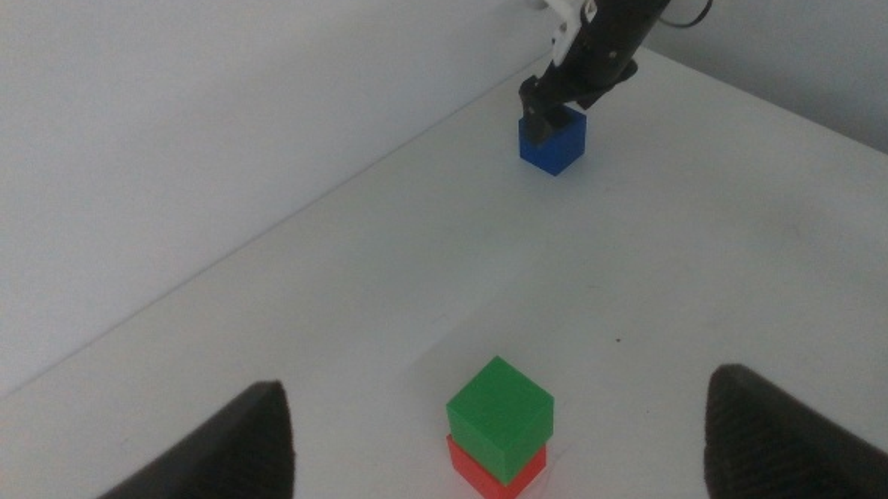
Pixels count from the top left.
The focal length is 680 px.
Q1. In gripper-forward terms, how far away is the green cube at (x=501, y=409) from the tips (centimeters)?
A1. Around 25.7cm.

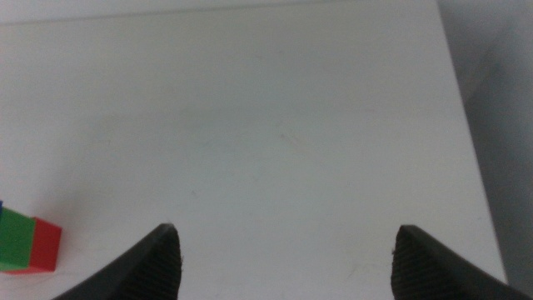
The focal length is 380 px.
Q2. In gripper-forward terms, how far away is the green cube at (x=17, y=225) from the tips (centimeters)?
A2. Around 22.7cm.

